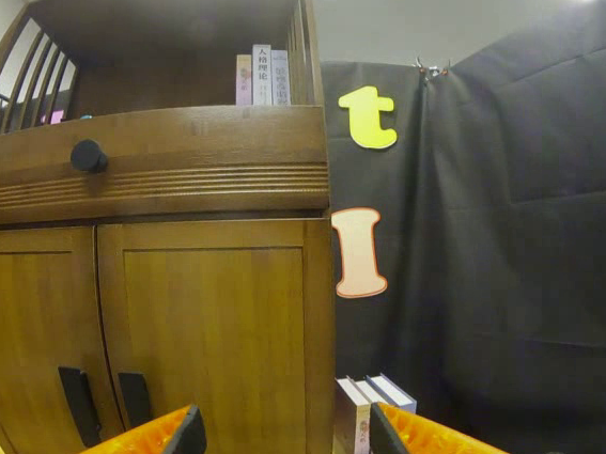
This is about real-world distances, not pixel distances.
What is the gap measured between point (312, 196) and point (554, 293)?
58.5 cm

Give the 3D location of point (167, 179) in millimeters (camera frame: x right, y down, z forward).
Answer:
(-151, -62, 361)

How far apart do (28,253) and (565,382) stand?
3.123 ft

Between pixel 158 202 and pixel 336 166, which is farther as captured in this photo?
pixel 336 166

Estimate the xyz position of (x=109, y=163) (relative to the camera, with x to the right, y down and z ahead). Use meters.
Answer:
(-0.225, -0.089, 0.351)

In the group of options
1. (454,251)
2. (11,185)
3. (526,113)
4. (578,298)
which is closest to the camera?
(11,185)

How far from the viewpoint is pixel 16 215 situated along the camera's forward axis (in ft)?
1.04

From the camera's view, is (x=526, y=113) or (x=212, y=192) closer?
(x=212, y=192)

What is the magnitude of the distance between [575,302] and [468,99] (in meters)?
0.72

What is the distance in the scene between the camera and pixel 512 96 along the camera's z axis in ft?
2.39

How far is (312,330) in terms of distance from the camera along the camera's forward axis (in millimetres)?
370

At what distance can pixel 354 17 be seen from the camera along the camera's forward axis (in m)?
1.18

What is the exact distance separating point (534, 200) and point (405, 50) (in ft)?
3.01

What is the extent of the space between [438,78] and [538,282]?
85.7cm

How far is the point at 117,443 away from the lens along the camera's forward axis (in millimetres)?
89

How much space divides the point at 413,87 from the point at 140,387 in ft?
4.28

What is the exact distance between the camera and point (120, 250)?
0.34 m

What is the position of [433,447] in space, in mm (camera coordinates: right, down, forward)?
(50, 91, 96)

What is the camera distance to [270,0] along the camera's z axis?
0.54 metres

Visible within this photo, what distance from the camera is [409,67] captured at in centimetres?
116.2

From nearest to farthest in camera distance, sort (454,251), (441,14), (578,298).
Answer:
(578,298), (454,251), (441,14)

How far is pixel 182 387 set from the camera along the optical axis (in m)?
0.34

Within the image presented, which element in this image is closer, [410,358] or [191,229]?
[191,229]
